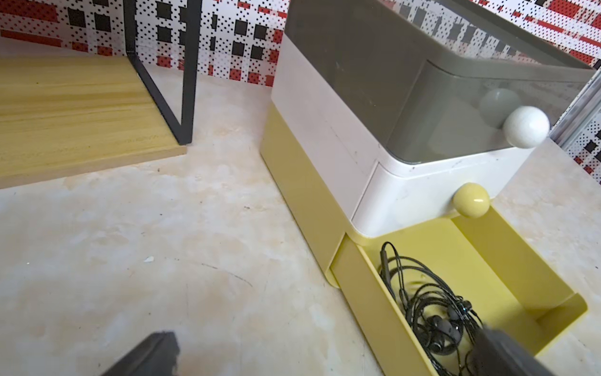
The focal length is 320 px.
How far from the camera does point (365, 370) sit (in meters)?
0.264

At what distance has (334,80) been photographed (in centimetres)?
24.9

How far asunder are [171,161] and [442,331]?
0.310m

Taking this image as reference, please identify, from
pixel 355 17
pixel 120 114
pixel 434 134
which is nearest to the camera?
pixel 434 134

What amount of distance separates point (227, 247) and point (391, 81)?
0.202m

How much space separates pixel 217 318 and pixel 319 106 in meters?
0.180

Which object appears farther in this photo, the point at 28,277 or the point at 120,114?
the point at 120,114

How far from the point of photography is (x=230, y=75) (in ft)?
1.814

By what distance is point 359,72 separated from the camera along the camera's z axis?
221 mm

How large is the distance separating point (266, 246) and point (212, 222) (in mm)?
57

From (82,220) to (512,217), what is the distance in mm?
524

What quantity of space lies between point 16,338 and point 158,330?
8.2 cm

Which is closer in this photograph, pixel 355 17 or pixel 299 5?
pixel 355 17

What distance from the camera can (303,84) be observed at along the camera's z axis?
11.50 inches

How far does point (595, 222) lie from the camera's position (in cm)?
50.3

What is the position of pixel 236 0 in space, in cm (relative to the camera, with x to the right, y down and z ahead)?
(-9.4, -26.6, 47.7)

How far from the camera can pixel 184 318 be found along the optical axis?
258 mm

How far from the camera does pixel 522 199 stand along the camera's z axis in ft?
1.622

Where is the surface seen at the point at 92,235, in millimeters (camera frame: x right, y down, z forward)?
(-171, 35, 285)

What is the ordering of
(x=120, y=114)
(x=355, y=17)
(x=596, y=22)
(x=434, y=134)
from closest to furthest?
(x=434, y=134) → (x=355, y=17) → (x=120, y=114) → (x=596, y=22)

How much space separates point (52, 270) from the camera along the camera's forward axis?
0.258 meters

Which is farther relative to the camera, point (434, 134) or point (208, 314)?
point (208, 314)

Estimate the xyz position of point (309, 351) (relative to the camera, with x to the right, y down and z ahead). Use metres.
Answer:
(0.008, 0.120, 0.263)
